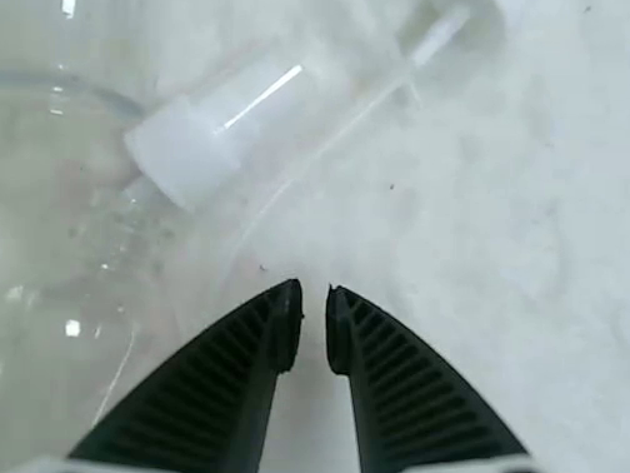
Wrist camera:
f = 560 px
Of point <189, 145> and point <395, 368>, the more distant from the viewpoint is point <189, 145>.
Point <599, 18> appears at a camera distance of 5.4 inches.
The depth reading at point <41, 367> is 5.8 inches.
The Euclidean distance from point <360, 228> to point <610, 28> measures 3.1 inches.
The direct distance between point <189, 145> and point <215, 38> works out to 1.5 inches.
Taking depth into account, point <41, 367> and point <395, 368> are 3.7 inches apart.
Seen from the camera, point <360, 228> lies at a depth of 5.6 inches.
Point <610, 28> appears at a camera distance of 5.4 inches.
